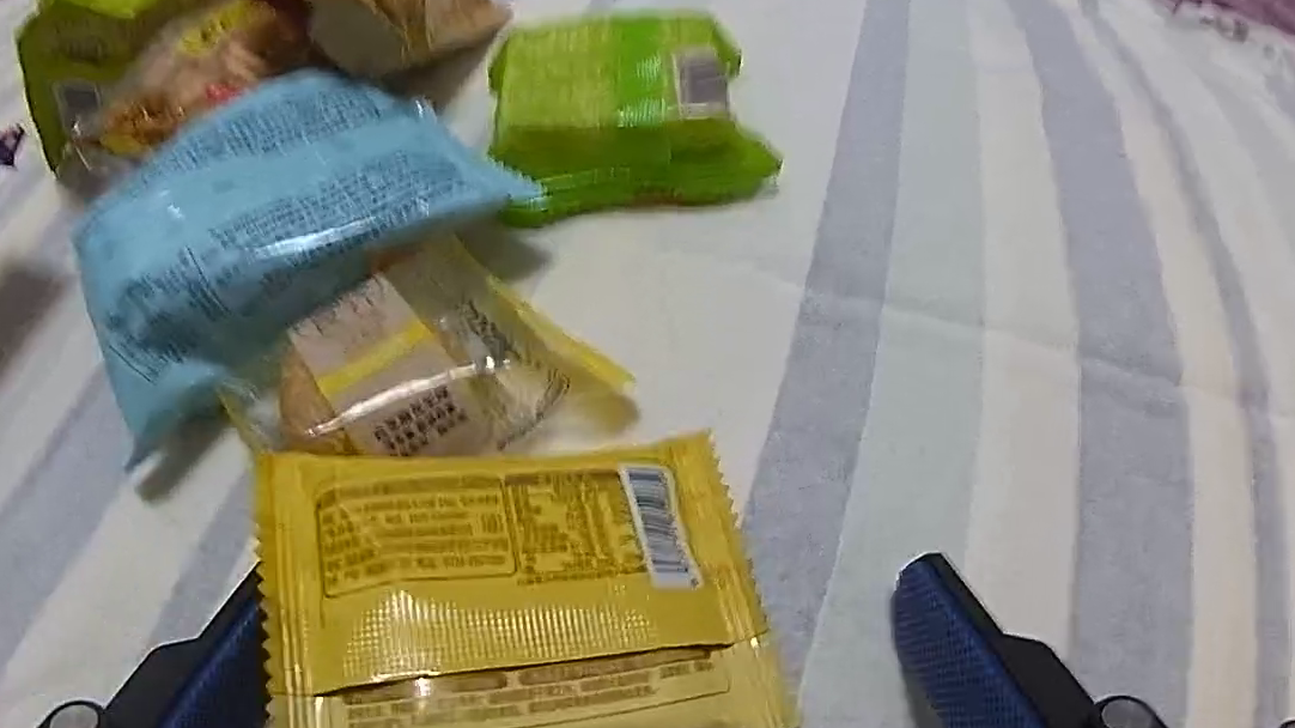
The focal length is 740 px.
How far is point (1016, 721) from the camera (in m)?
0.07
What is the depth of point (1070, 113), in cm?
19.5
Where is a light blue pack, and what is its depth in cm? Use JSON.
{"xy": [266, 235], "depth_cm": 13.4}
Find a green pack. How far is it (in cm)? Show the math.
Position in the image: (624, 104)
Endpoints: (491, 128), (729, 100)
Size in pixels = √((729 - 491)² + (128 - 100)²) = 240 px
Real size ≈ 5.5 cm
Distance from the camera = focal length × real size / size in pixels = 740 × 5.5 / 240 = 17.0 cm
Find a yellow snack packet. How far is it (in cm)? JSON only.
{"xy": [504, 606], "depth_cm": 10.0}
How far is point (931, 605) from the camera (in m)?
0.10
